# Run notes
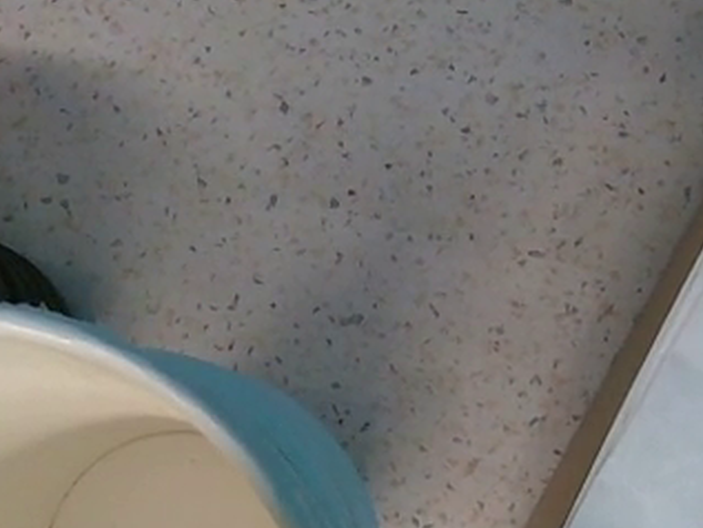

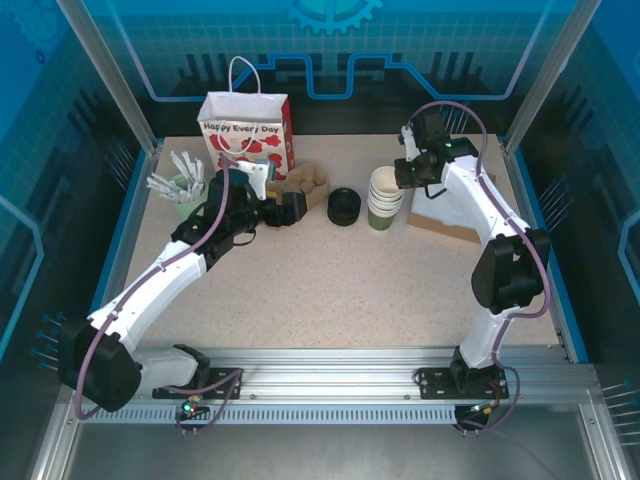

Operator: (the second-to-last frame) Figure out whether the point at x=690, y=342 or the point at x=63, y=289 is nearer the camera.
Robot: the point at x=690, y=342
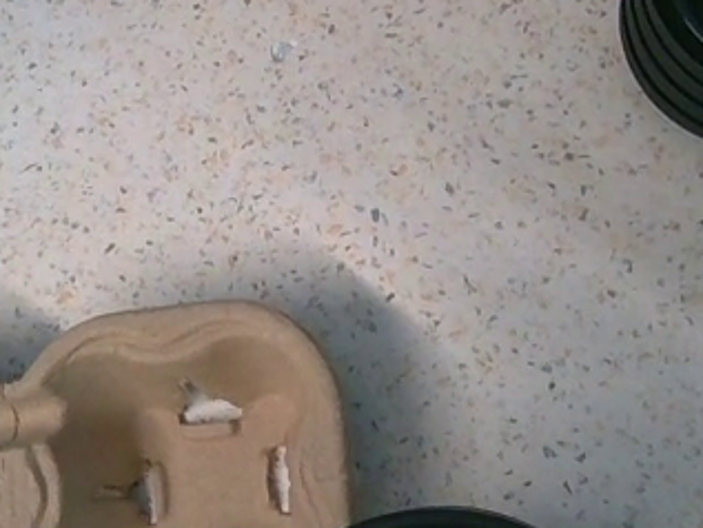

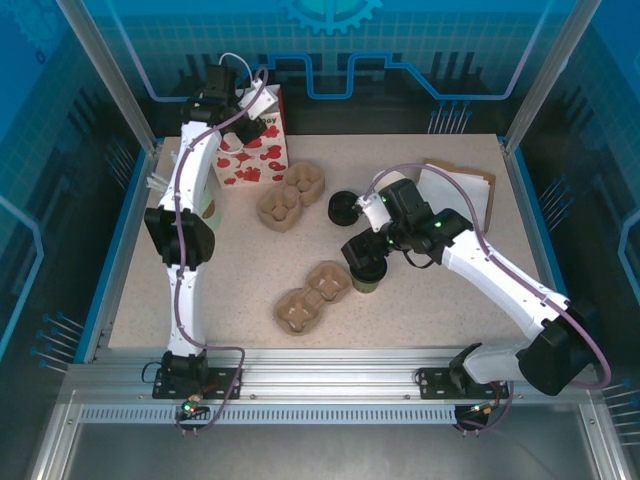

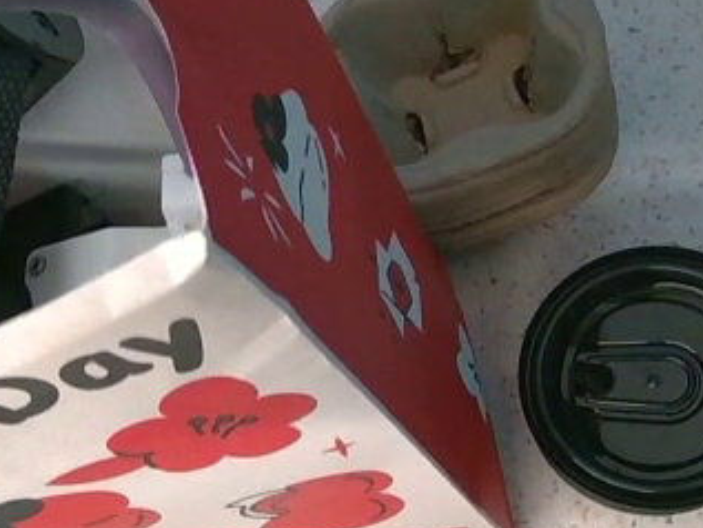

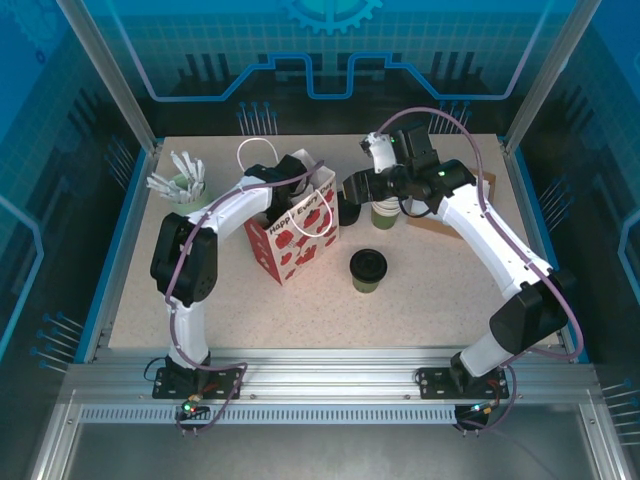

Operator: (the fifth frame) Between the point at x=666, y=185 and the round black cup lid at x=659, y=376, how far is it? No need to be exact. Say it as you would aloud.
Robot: eleven centimetres
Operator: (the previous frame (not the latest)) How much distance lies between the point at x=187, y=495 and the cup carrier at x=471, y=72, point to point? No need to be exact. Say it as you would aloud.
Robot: twenty-three centimetres
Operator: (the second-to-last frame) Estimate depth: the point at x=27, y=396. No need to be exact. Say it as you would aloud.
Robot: thirteen centimetres
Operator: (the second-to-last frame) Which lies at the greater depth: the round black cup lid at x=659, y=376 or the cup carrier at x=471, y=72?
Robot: the cup carrier
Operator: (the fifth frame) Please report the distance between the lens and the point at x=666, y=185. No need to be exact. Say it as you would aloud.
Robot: thirty-eight centimetres
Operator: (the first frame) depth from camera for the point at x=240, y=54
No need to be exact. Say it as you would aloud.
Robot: thirty centimetres
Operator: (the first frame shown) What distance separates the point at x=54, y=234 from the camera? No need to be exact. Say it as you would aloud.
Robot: twenty-nine centimetres
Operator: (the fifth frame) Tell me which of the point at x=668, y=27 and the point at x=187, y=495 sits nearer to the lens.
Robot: the point at x=187, y=495
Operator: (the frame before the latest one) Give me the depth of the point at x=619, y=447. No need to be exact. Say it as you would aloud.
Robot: thirty centimetres
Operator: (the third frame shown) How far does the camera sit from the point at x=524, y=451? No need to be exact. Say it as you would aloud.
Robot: twenty-seven centimetres
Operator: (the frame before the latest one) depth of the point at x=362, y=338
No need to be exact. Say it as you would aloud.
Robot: seventeen centimetres
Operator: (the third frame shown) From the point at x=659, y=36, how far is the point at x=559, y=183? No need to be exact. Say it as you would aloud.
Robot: six centimetres
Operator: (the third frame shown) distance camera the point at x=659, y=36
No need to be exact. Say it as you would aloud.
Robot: twenty-five centimetres
